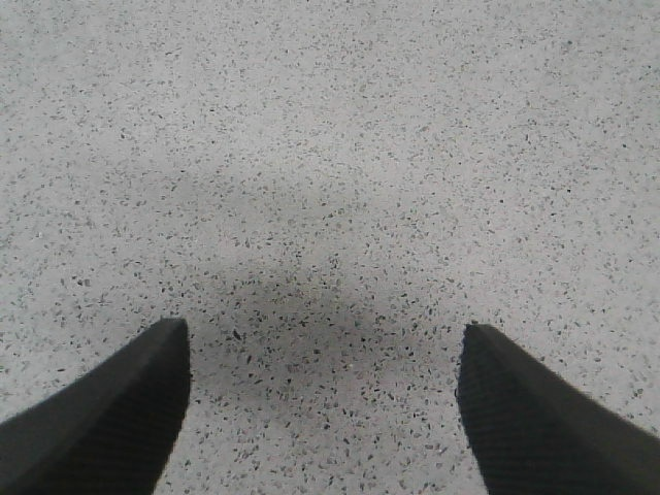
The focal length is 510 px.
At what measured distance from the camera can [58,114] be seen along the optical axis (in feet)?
1.01

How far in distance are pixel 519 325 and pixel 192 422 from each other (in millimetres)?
164

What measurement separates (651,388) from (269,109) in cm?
25.3

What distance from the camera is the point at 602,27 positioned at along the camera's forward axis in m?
0.36

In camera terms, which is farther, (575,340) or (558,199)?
(558,199)

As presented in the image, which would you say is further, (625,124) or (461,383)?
(625,124)

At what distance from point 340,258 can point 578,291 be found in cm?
12.4

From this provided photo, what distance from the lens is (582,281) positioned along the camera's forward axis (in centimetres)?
26.8

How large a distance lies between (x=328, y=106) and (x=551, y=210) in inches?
5.71

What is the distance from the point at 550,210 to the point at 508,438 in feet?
0.73

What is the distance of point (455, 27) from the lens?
0.35 m

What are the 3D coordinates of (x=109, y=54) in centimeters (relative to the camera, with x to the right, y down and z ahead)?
(-14.1, -11.8, 33.3)

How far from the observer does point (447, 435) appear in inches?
9.11

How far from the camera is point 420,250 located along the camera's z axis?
0.898 ft

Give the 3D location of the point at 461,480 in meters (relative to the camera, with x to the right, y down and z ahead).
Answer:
(0.059, 0.107, 0.224)

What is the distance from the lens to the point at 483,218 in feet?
0.93

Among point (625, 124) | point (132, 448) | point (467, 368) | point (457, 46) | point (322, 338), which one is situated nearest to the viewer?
point (132, 448)

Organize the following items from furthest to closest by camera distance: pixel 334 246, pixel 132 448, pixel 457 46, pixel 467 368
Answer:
pixel 457 46 → pixel 334 246 → pixel 467 368 → pixel 132 448

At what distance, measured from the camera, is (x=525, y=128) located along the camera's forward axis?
31.4 cm

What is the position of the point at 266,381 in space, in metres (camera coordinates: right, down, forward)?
(-0.028, 0.069, 0.240)

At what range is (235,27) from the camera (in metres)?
0.35

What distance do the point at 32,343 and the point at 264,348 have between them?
11.1cm

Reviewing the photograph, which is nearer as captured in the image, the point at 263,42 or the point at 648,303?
the point at 648,303
